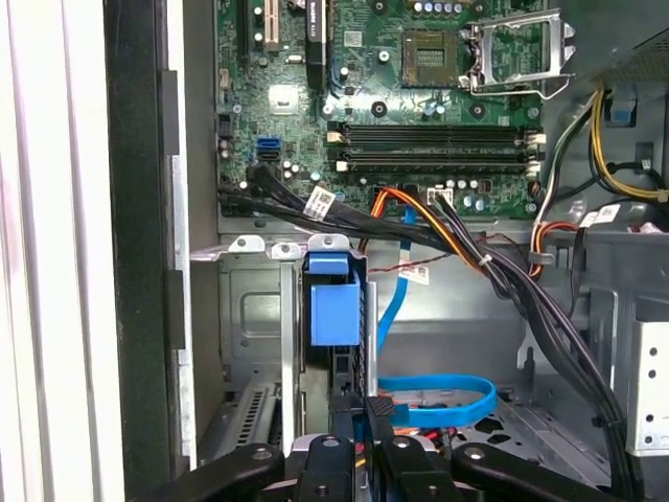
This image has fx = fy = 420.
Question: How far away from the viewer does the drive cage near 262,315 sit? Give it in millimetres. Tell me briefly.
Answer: Close to 333 mm.

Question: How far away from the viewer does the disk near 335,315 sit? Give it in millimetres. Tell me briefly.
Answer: Close to 178 mm.

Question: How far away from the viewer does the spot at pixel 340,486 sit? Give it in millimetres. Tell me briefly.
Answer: Close to 90 mm.

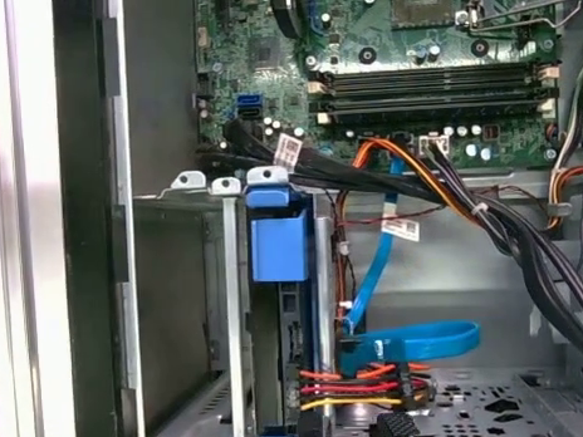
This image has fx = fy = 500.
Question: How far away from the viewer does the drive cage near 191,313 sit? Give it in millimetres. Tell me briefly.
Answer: Close to 334 mm.

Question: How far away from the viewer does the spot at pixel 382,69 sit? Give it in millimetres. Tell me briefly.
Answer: Close to 344 mm.

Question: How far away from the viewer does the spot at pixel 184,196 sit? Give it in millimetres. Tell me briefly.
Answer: Close to 235 mm.

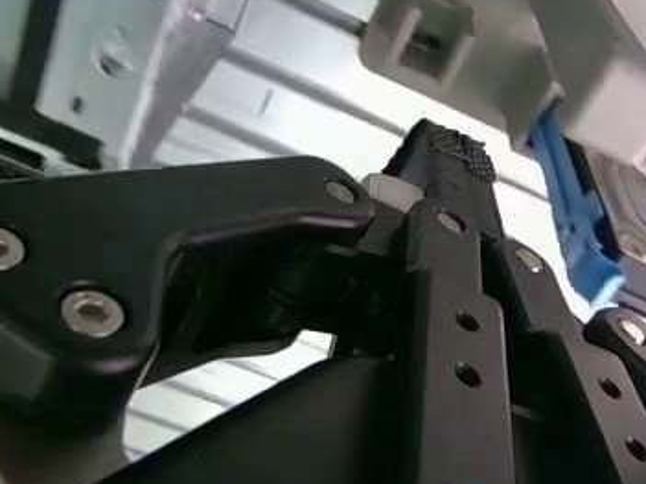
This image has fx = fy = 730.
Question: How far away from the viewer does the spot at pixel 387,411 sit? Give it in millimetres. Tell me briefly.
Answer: Close to 84 mm.

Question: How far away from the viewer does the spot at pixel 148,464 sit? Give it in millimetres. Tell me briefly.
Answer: Close to 67 mm.

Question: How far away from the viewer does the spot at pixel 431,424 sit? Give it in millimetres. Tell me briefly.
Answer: Close to 73 mm.

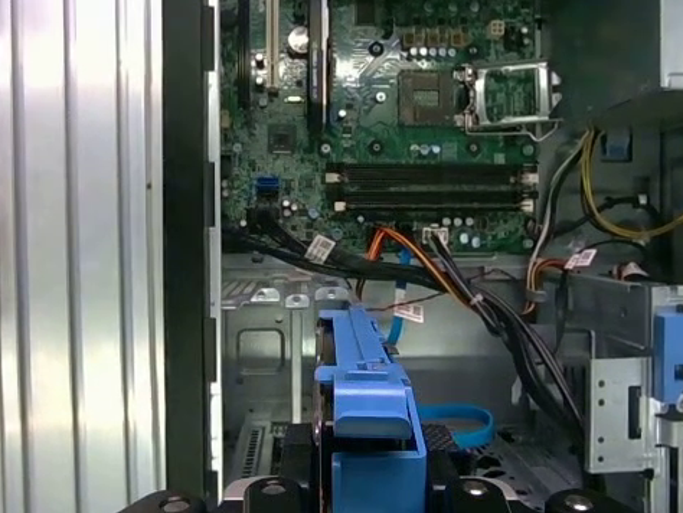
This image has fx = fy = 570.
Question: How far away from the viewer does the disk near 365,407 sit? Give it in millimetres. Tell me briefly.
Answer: Close to 134 mm.

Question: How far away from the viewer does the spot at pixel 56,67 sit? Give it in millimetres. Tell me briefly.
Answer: Close to 429 mm.

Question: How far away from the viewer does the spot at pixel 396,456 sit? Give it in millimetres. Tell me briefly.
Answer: Close to 131 mm.

